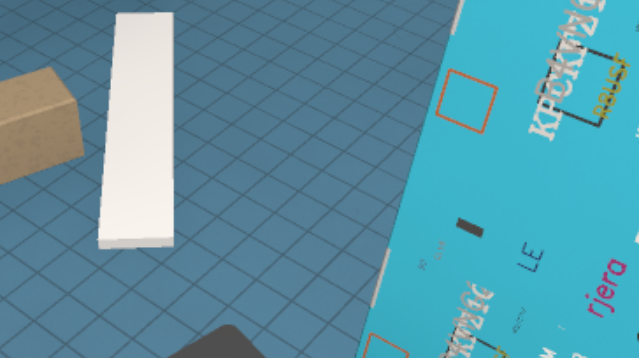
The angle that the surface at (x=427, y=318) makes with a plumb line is 14 deg.
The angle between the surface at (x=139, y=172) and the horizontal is 0 deg.
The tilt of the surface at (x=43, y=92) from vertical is 90 deg.
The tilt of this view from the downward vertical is 48 deg.
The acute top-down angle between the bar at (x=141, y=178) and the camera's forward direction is 10 deg.
